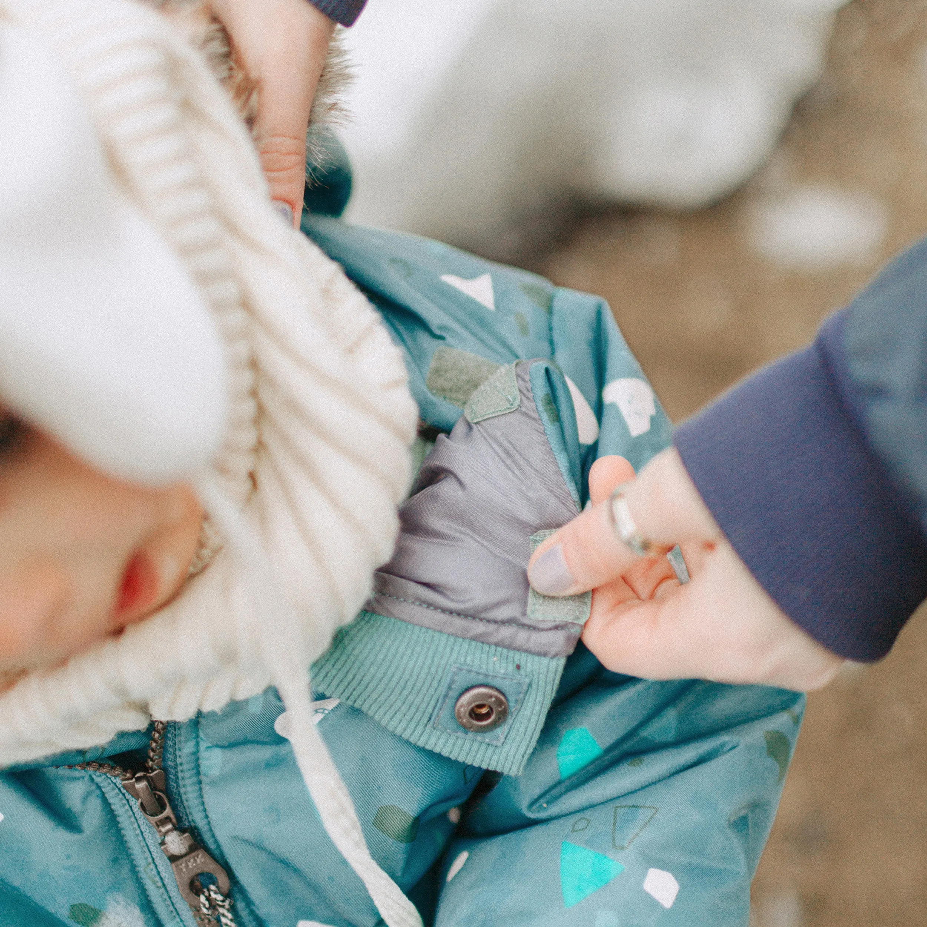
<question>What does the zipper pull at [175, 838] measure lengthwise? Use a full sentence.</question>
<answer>The estimate for the length of the zipper pull at [175, 838] is 2 inches.</answer>
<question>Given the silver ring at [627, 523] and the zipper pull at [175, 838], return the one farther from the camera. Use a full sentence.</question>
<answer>Of the pair the silver ring at [627, 523] and the zipper pull at [175, 838], the one farther out is the zipper pull.</answer>
